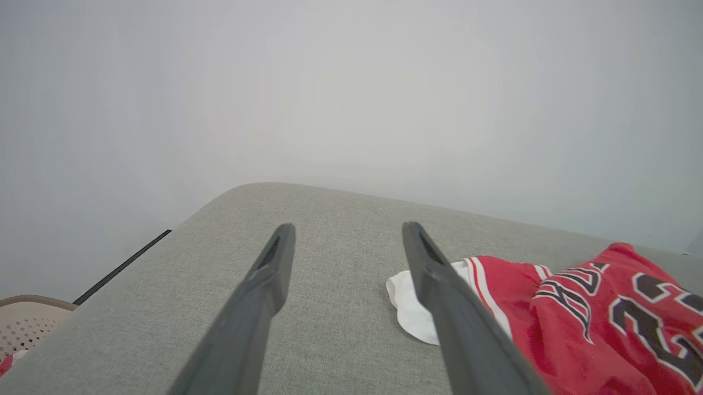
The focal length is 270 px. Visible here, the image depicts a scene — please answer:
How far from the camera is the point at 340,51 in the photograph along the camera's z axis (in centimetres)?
51.2

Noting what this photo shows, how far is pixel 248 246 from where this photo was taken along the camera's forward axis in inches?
12.94

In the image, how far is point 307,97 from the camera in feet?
1.849

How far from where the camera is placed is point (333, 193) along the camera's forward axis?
0.477 metres

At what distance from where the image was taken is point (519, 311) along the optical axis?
0.231 m

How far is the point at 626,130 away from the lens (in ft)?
1.615

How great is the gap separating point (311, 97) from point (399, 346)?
0.485 m

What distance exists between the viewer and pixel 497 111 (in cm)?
51.1

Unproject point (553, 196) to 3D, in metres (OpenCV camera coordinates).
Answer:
(0.430, 0.010, 0.563)

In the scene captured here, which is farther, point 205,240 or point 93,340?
point 205,240

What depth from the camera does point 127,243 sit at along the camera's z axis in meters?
0.752

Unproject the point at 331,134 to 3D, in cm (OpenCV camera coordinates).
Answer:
(-4.1, -12.4, 58.8)

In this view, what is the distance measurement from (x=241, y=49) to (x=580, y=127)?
68.2 cm

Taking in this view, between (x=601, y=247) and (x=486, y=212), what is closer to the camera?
(x=601, y=247)

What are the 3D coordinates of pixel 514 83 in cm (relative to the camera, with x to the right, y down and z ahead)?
(29.9, -19.8, 48.6)

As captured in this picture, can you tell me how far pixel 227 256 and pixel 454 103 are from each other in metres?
0.466

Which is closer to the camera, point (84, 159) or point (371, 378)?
point (371, 378)

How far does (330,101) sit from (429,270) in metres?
0.528

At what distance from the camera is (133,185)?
28.58 inches

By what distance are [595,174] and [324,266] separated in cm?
58.8

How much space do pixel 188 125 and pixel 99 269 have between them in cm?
45.2

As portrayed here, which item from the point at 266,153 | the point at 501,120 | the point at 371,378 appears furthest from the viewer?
the point at 266,153

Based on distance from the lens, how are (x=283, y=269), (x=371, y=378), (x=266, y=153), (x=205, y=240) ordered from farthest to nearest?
(x=266, y=153) → (x=205, y=240) → (x=371, y=378) → (x=283, y=269)
